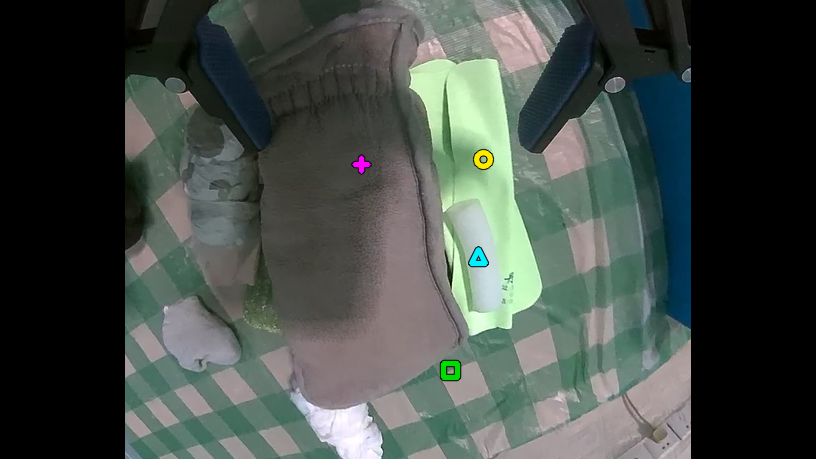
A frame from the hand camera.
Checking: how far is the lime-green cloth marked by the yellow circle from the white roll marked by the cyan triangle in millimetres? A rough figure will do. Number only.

56

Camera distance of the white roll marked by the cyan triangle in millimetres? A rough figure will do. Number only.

180

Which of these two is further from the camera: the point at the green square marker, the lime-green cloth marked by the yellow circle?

point at the green square marker

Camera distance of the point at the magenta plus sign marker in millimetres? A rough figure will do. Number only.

114

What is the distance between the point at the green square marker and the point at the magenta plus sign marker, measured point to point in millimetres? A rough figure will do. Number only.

168

